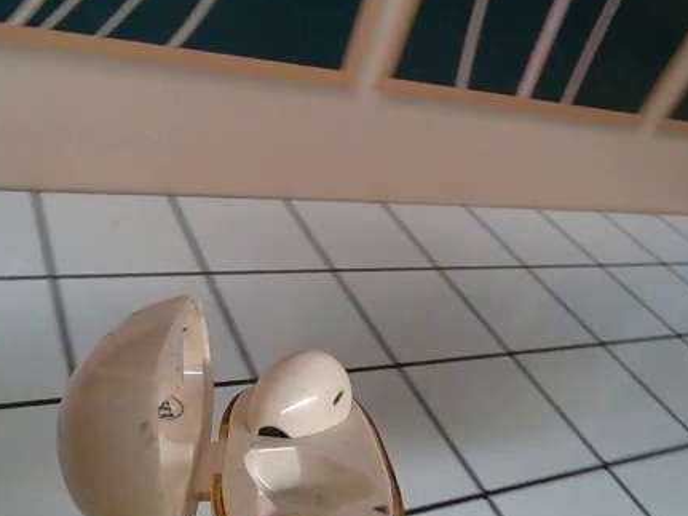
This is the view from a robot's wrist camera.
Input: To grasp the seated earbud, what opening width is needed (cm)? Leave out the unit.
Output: 1.6
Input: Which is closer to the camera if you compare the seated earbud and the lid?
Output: lid
